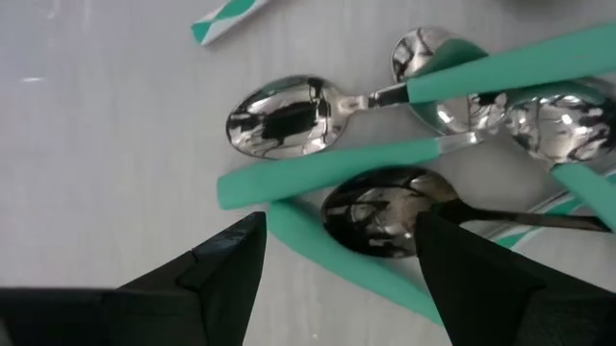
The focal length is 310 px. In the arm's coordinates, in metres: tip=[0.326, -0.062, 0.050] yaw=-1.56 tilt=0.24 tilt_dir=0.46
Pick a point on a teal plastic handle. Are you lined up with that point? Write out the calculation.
Teal plastic handle: pixel (294, 226)
Spot straight below the gripper: (340, 206)
Offset right in the image ≈ -0.023 m
Offset up in the image ≈ -0.011 m
Image right, in the arm's axes = (cos(yaw), sin(yaw)) = (cos(-1.56), sin(-1.56)) = (0.011, -1.000)
Image up, in the arm's axes = (-sin(yaw), cos(yaw)) = (1.000, 0.011)
Move = offset right * image right + offset up * image up = -0.023 * (0.011, -1.000) + (-0.011) * (1.000, 0.011) = (-0.011, 0.023) m
New position = tip + move = (0.326, -0.062) + (-0.011, 0.023) = (0.315, -0.039) m
Length of the move = sqrt((-0.011)^2 + 0.023^2) = 0.025 m
Lined up (within 0.02 m)? 0.025 >= 0.02, so no
